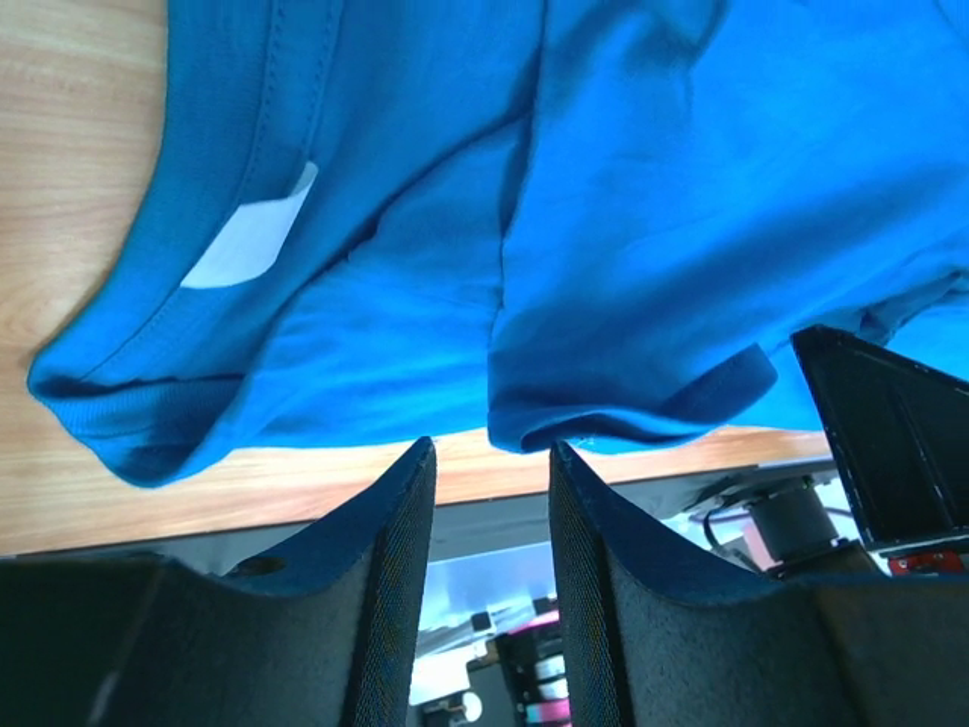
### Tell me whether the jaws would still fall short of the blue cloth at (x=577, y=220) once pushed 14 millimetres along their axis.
yes

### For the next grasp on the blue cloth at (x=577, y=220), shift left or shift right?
right

